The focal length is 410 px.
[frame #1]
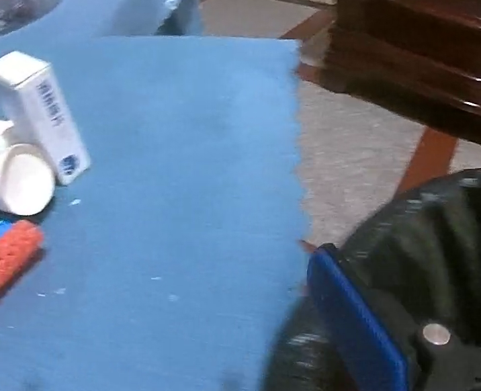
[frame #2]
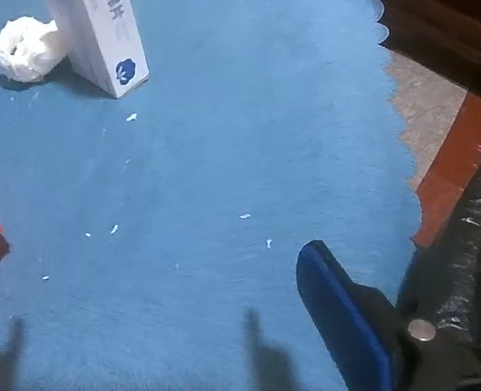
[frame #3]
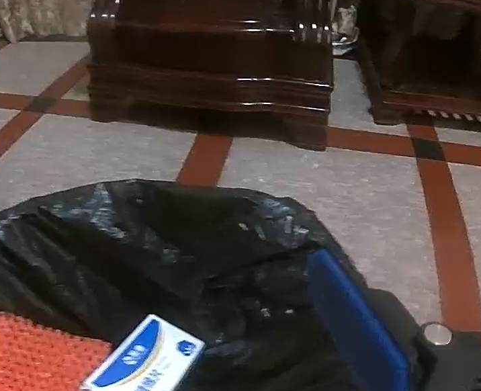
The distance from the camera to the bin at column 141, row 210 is 31.7 centimetres.
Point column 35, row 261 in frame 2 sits 18.1 centimetres from the camera.
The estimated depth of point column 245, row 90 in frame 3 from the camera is 121.3 centimetres.
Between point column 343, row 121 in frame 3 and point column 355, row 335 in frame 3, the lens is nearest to point column 355, row 335 in frame 3.
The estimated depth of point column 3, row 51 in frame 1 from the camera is 52.2 centimetres.
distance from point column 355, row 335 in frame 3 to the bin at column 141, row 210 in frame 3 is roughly 25.0 centimetres
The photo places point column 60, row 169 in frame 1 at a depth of 30.7 centimetres.
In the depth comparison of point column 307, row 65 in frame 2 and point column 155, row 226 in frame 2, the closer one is point column 155, row 226 in frame 2.
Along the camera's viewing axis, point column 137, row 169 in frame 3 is 119.7 centimetres out.
